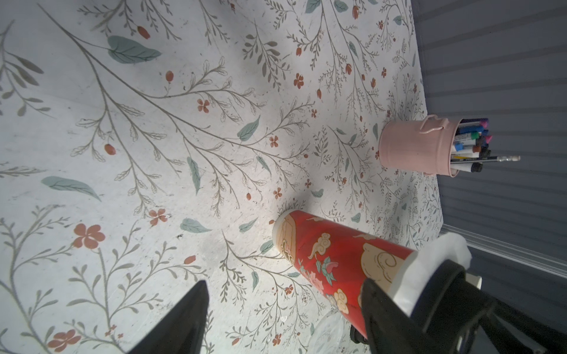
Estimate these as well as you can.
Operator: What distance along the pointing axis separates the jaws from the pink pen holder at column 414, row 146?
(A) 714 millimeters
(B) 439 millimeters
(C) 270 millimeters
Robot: C
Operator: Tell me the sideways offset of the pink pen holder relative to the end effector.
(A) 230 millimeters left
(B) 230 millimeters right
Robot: B
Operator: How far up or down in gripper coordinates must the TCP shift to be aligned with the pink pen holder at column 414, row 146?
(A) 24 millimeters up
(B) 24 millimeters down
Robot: B
